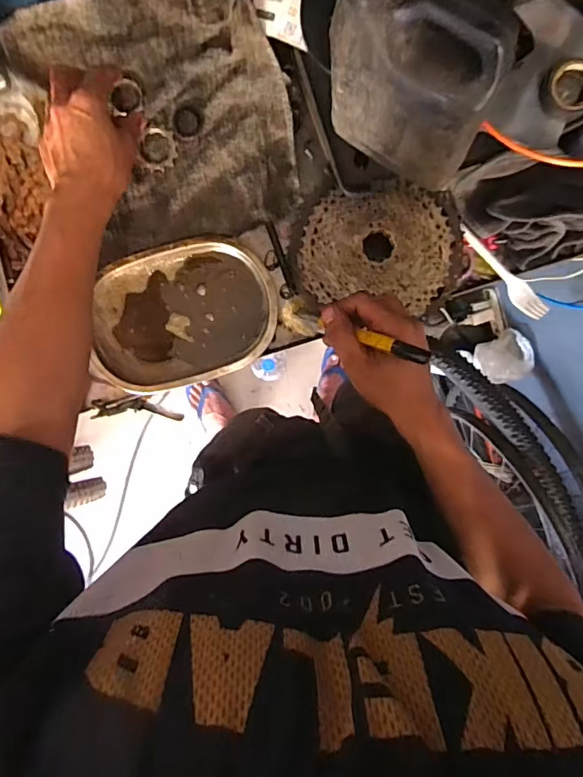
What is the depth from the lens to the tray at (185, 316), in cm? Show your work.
Opposite edges: (92, 316), (278, 316)
Actual size across the view ~ 21.6 cm
Size in pixels = 278 - 92 = 186 px
Focal length ~ 490 px
Distance from the camera = focal length * actual size / size in pixels = 490 * 21.6 / 186 = 56.9 cm
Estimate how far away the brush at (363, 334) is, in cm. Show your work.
Opposite edges: (283, 307), (427, 364)
Actual size across the view ~ 14.3 cm
Size in pixels = sqrt((427 - 283)**2 + (364 - 307)**2) = 155 px
Distance from the camera = focal length * actual size / size in pixels = 490 * 14.3 / 155 = 45.2 cm
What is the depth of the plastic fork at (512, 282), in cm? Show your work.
Opposite edges: (461, 224), (543, 317)
Actual size across the view ~ 14.3 cm
Size in pixels = sqrt((543 - 461)**2 + (317 - 224)**2) = 124 px
Distance from the camera = focal length * actual size / size in pixels = 490 * 14.3 / 124 = 56.5 cm
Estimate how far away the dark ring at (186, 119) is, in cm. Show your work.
Opposite edges: (188, 105), (188, 138)
Actual size across the view ~ 3.7 cm
Size in pixels = 138 - 105 = 33 px
Distance from the camera = focal length * actual size / size in pixels = 490 * 3.7 / 33 = 54.9 cm
